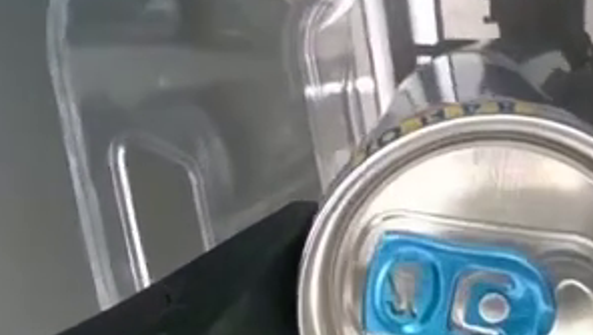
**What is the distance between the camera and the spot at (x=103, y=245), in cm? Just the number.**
27.3

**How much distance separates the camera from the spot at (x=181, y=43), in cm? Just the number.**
24.1

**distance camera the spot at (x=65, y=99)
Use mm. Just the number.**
264

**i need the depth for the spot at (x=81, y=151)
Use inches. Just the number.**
10.5

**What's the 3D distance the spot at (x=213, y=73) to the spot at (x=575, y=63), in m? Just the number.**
0.125

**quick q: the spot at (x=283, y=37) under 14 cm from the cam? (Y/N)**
N

